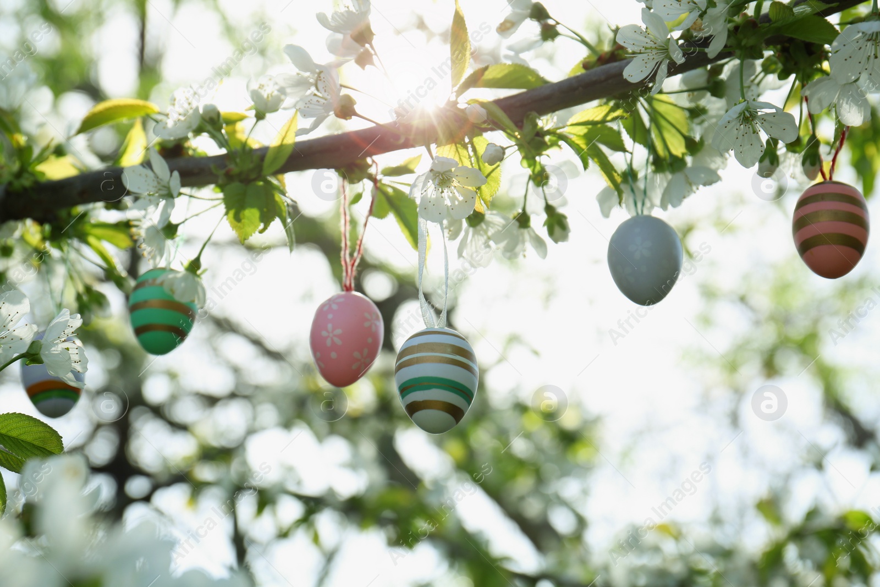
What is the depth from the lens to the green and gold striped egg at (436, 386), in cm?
61.2
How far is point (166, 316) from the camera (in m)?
0.698
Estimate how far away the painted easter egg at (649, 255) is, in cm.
63.9
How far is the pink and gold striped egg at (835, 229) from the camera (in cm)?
62.5
